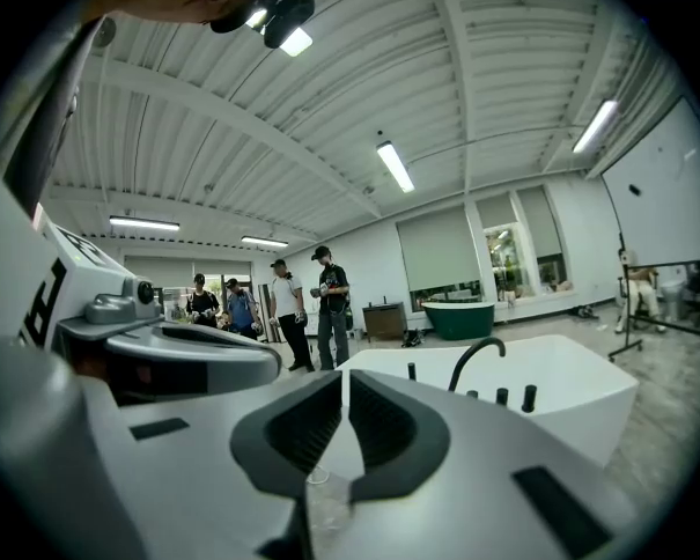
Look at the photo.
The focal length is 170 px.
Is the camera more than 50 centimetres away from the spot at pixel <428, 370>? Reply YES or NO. YES
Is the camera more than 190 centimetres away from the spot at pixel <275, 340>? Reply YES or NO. YES
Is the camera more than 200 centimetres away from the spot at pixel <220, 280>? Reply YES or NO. YES
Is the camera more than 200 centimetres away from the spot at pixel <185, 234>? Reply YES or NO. YES
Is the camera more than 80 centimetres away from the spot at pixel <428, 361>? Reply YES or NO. YES
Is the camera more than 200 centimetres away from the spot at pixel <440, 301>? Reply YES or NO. YES
